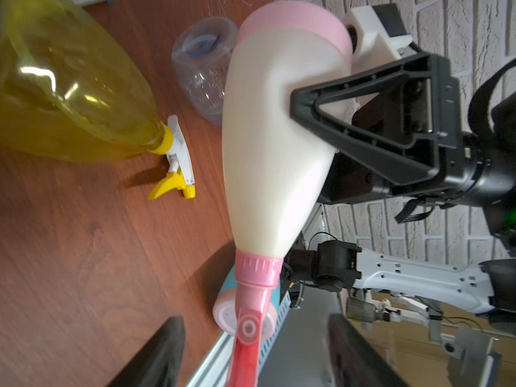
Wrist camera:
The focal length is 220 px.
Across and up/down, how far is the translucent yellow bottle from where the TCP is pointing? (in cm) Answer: left: 11.0 / up: 8.5
